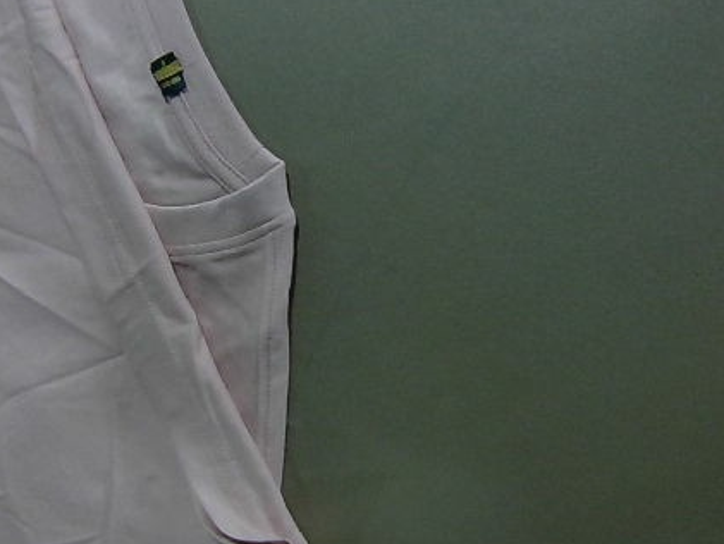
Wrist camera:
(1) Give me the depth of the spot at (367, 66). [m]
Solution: Approx. 0.31 m.
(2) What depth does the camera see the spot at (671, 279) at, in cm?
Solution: Approx. 28 cm.
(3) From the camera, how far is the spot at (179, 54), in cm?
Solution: Approx. 33 cm.
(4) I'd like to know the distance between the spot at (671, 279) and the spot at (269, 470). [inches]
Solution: Approx. 6 in.
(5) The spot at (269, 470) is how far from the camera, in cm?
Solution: Approx. 31 cm.
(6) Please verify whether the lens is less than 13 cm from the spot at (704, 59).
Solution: No.
